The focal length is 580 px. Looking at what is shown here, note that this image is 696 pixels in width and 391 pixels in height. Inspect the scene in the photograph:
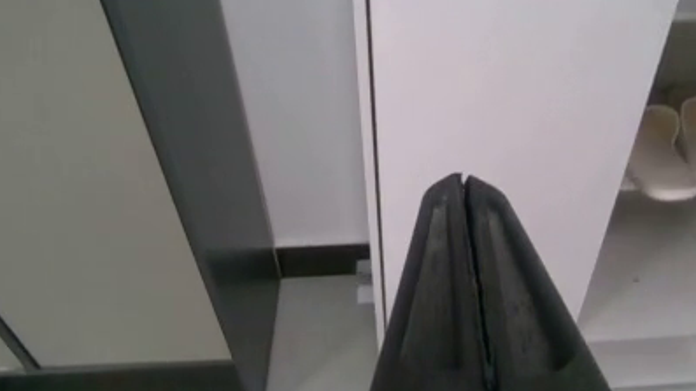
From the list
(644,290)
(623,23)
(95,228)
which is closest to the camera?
(623,23)

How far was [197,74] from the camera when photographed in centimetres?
64.9

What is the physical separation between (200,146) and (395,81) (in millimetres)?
258

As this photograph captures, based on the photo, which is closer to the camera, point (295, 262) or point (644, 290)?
point (644, 290)

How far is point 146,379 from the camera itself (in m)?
0.835

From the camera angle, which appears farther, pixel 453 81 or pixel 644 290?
pixel 644 290

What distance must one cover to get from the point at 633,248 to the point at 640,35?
50.0 centimetres

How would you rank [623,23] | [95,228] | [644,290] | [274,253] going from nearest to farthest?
[623,23] → [95,228] → [644,290] → [274,253]

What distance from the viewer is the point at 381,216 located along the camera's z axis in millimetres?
590

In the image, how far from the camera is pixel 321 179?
0.947m

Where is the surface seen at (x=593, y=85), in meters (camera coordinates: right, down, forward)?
(0.216, -0.098, 0.495)

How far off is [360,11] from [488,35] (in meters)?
0.105

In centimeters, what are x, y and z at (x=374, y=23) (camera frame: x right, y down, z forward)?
(2.1, -13.3, 45.6)

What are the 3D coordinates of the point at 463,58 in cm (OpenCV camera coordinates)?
(9.5, -11.3, 47.7)

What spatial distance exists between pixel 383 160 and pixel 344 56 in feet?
0.994

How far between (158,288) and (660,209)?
770mm

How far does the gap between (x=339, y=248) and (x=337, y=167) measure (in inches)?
7.09

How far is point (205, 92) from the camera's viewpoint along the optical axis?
2.220 feet

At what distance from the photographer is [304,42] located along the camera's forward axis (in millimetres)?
793

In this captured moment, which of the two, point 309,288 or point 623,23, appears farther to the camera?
point 309,288

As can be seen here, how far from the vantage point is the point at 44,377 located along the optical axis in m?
0.839

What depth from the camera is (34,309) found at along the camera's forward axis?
0.703m

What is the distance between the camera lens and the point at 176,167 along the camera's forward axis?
571mm
